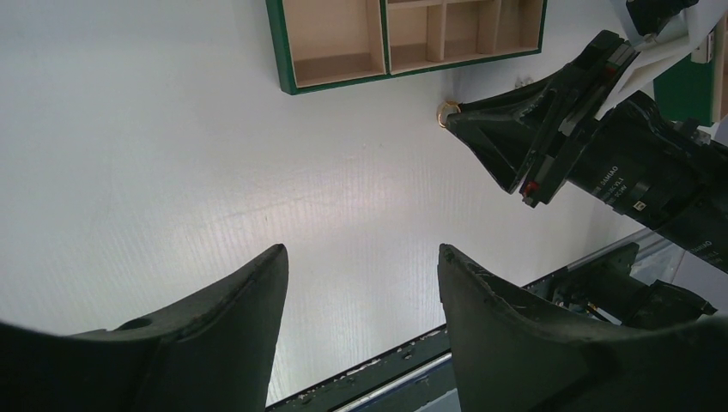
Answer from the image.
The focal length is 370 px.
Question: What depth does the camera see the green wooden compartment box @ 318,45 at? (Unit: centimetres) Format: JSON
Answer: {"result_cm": 23.6}

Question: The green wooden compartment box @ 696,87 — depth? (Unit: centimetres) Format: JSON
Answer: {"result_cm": 40.4}

